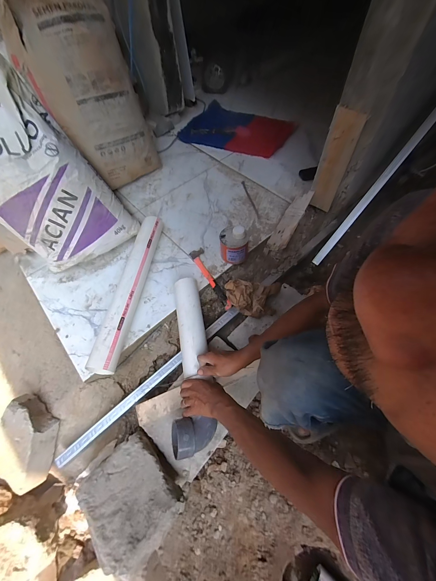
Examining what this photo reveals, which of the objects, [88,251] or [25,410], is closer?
[25,410]

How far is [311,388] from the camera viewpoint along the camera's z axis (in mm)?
303

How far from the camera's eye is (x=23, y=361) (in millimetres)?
788

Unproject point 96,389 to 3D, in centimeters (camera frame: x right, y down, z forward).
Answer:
(-35.8, 29.1, 69.3)

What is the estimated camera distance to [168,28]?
1.04m

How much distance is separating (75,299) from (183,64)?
1307mm

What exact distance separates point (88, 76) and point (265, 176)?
0.76m

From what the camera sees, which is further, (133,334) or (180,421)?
(133,334)

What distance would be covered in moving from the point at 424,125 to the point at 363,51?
0.33 meters

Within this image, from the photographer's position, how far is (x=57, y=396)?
70.0cm

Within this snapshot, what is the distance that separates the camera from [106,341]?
2.116 feet

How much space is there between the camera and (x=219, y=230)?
35.82 inches

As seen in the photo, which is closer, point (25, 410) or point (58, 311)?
point (25, 410)

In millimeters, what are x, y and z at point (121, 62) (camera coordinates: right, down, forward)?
(-361, -856, 883)

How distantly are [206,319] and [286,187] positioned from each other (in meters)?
0.69

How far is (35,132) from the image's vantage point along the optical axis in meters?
0.65

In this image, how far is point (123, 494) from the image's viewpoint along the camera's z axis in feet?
1.70

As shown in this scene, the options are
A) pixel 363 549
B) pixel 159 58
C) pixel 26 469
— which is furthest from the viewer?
pixel 159 58

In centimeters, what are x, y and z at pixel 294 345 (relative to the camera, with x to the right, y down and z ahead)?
(11.2, 8.1, 34.2)

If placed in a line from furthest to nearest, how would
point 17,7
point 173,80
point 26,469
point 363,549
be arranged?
1. point 173,80
2. point 17,7
3. point 26,469
4. point 363,549

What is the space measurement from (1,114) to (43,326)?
625 millimetres

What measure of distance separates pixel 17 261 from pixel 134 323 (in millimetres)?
573

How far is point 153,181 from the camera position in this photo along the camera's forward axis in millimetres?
1088
